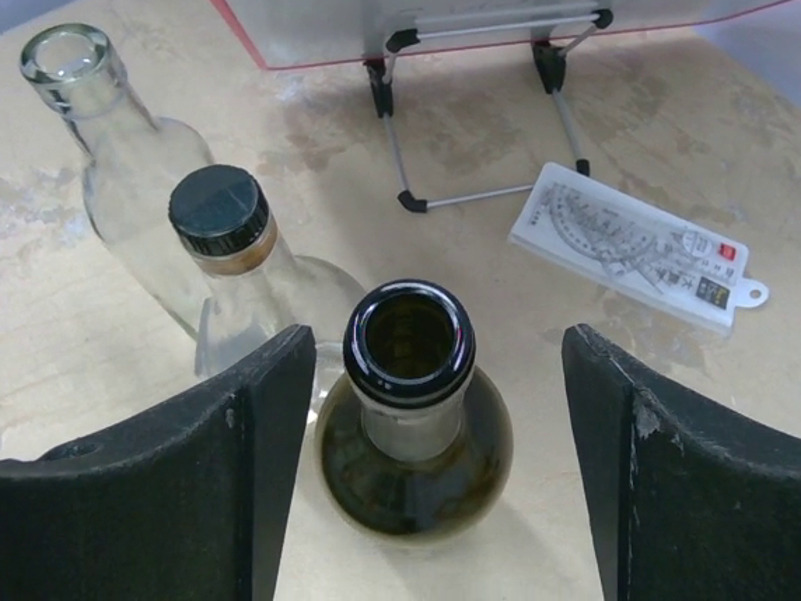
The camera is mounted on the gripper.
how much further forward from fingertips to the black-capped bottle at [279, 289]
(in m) 0.052 m
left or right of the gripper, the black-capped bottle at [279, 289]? left
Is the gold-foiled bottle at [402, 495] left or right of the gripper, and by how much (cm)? left 1.2 cm
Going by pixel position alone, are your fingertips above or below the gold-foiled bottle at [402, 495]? above
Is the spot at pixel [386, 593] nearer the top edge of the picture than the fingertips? no
